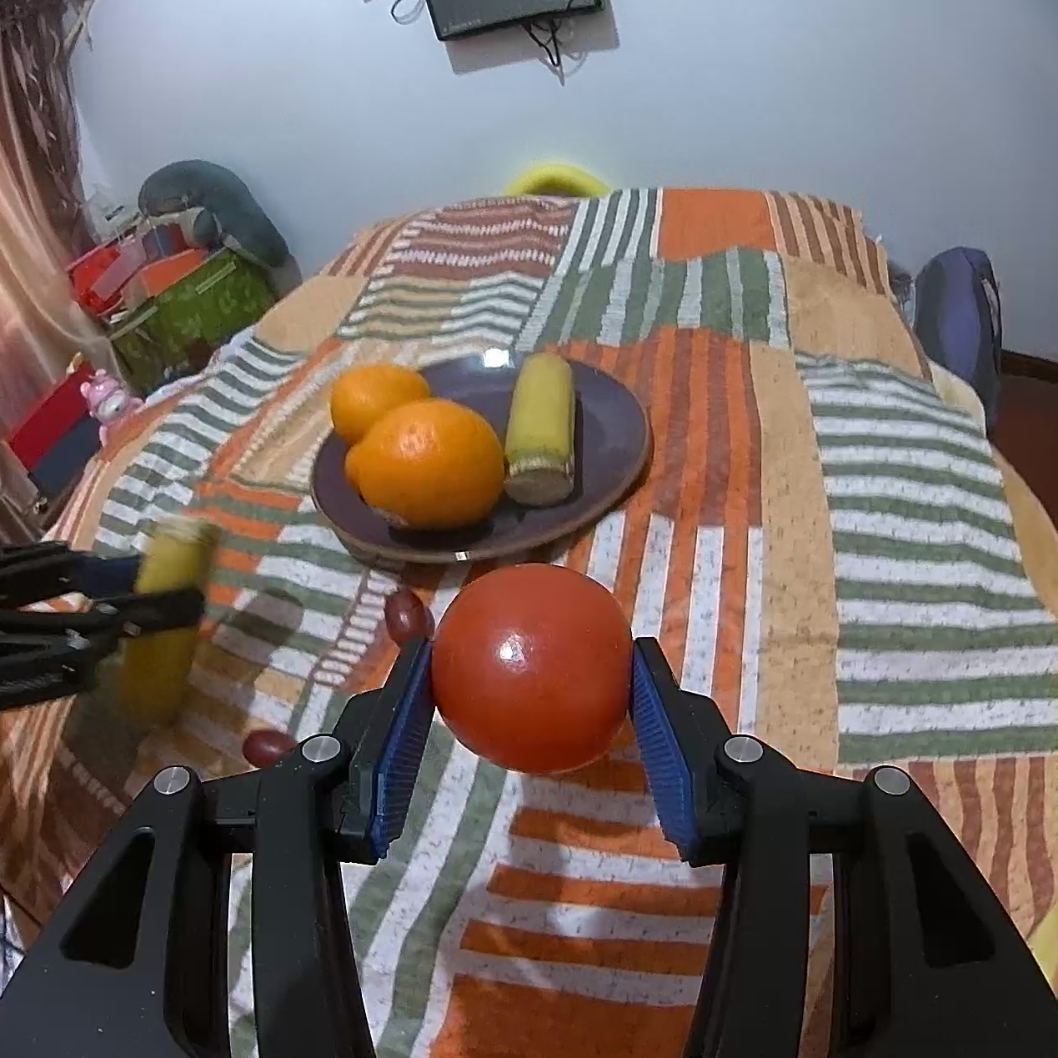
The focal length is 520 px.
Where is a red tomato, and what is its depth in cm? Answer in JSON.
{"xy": [532, 667], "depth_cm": 9.8}
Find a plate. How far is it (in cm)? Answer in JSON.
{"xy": [609, 423], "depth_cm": 28.8}
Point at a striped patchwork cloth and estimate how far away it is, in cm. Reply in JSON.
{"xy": [918, 473], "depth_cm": 21.6}
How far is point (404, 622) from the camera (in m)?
0.215
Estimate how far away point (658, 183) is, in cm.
105.0
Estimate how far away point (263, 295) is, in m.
1.439
